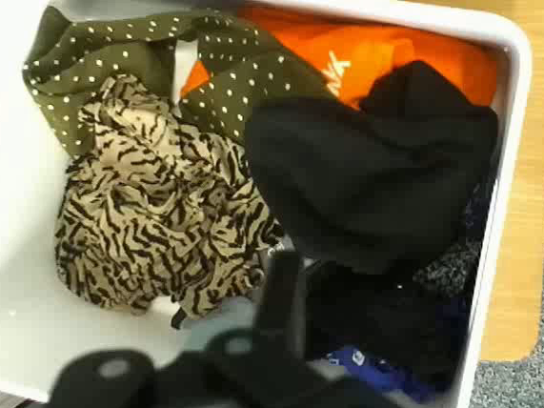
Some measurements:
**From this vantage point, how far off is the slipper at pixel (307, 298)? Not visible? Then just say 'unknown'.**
unknown

**Locate a black garment with one point. Not visible? Then just say 'unknown'.**
(373, 184)

